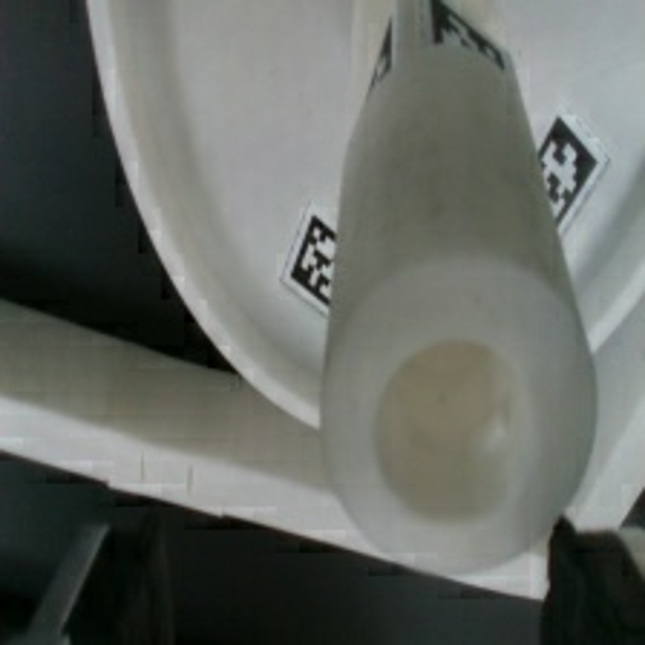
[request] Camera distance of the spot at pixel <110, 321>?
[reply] roughly 20.1 cm
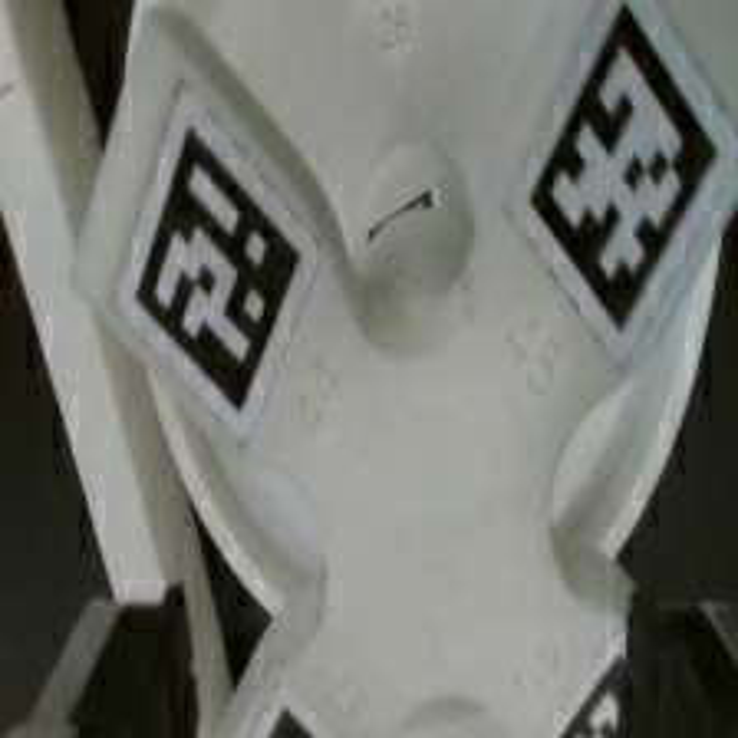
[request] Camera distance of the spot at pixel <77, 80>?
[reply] roughly 18.1 cm
